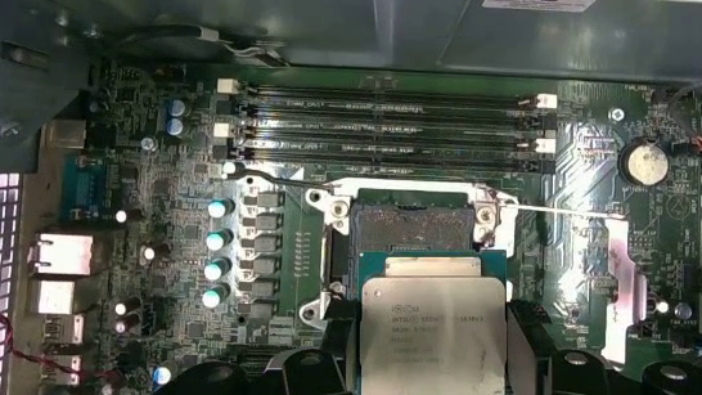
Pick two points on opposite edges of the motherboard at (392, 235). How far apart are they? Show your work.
Physical size ~ 30.5 cm
Edges: (38, 245), (698, 228)
Size in the image = sqrt((698 - 38)**2 + (245 - 228)**2) = 660 px
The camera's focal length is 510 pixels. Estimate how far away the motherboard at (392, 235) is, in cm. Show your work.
Distance = focal length * physical size / size in the image = 510 * 30.5 / 660 = 23.6 cm
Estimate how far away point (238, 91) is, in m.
0.237
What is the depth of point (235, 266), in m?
0.245
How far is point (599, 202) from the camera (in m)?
0.251
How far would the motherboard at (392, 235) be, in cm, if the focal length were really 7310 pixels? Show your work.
Distance = focal length * physical size / size in the image = 7310 * 30.5 / 660 = 337.8 cm
